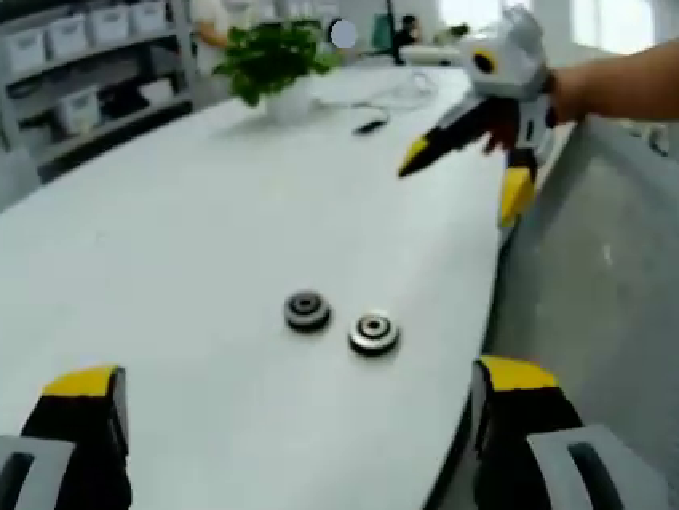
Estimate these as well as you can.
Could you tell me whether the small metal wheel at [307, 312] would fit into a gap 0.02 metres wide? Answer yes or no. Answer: No
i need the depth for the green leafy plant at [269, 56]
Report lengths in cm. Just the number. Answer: 83.6
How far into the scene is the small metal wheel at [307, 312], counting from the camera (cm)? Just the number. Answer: 30.1
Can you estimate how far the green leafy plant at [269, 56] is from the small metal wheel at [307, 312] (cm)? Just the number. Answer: 73.8
